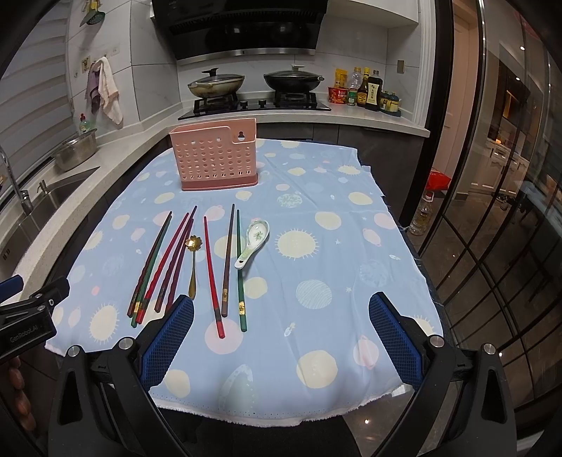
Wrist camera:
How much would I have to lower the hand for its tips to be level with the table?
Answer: 0.134 metres
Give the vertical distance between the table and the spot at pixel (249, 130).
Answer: 0.115 metres
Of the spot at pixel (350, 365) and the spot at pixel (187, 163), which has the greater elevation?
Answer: The spot at pixel (187, 163)
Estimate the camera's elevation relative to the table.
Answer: 0.249 metres
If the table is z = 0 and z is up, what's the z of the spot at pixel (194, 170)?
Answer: 0.050 metres
